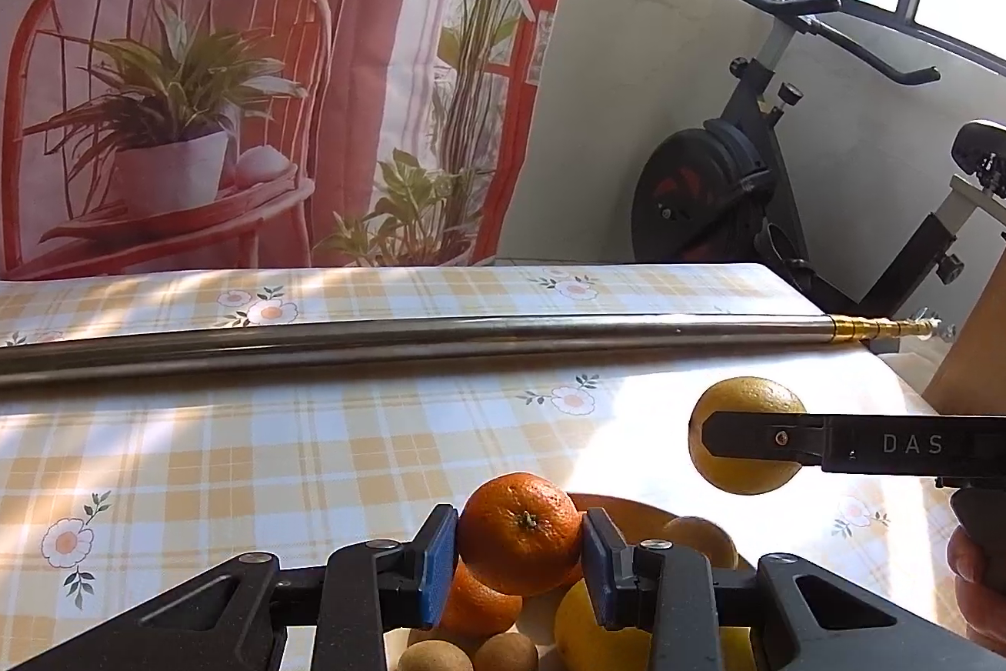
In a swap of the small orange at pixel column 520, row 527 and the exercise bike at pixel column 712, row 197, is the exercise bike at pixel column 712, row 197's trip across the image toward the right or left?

left

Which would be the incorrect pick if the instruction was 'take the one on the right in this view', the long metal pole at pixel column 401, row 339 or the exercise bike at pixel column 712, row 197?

the long metal pole

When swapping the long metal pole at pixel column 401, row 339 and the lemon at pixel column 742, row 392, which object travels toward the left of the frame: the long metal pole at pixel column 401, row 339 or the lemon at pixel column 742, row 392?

the lemon

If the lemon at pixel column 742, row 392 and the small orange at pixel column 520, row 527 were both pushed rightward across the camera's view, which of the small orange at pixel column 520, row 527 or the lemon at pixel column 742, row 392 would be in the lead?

the lemon

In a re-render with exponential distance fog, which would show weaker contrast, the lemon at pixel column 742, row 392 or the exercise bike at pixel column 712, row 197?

the exercise bike

